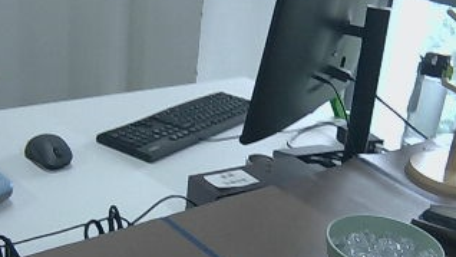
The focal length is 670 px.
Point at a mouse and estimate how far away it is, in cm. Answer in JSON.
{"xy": [49, 152], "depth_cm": 120.6}
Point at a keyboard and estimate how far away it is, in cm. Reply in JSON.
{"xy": [179, 127], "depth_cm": 142.5}
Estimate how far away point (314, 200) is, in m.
0.975
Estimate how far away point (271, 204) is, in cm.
94.2
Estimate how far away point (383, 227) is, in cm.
81.0
